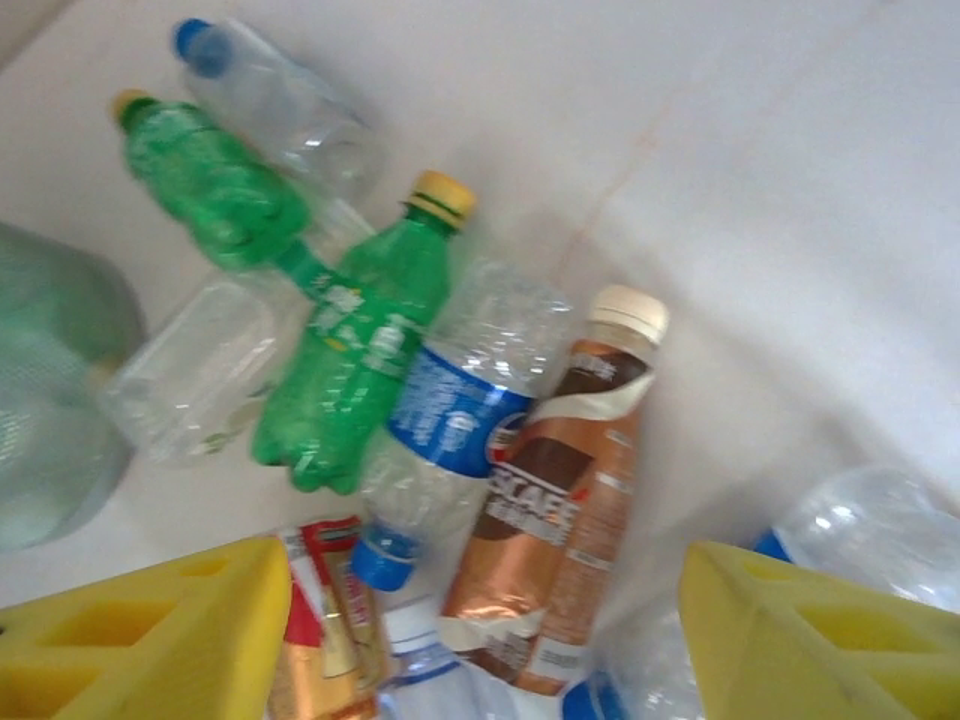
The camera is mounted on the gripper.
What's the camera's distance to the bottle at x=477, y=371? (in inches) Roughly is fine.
Looks like 9 in.
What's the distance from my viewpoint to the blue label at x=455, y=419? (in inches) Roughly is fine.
Around 10 in.
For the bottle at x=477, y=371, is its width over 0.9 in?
Yep.
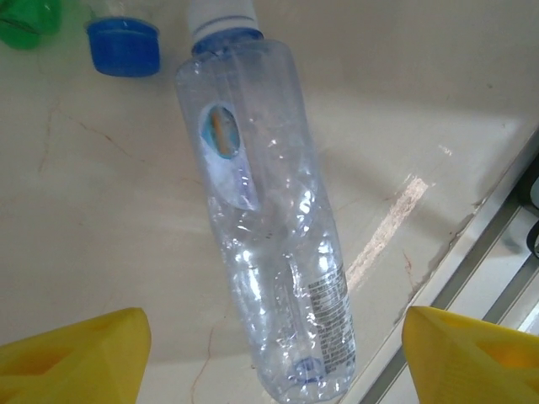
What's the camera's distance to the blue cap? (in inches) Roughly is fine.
Looks like 6 in.
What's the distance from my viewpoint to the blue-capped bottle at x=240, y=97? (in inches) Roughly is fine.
Around 5 in.
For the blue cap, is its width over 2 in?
Nope.
